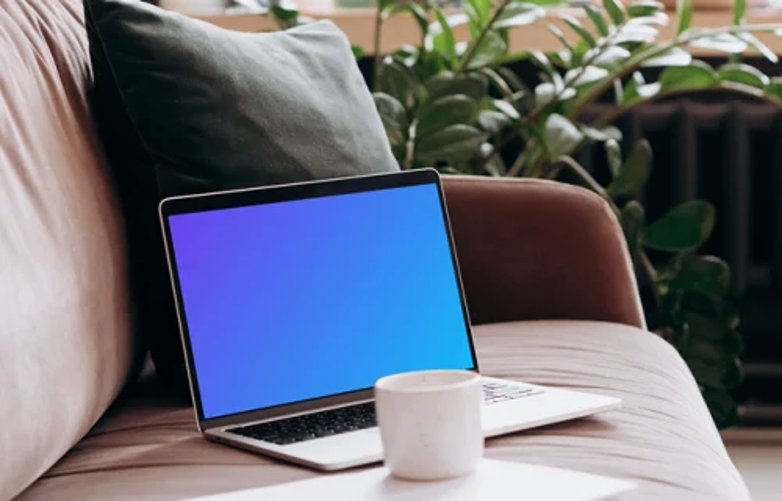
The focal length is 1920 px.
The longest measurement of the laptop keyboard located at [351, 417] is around 0.9 ft.
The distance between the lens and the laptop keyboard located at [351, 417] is 5.5 ft.
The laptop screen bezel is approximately 0.9 ft in width.
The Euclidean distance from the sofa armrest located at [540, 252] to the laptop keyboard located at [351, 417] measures 1.9 ft.
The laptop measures 0.9 ft across.
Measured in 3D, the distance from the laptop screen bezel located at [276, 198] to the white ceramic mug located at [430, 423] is 1.3 ft.
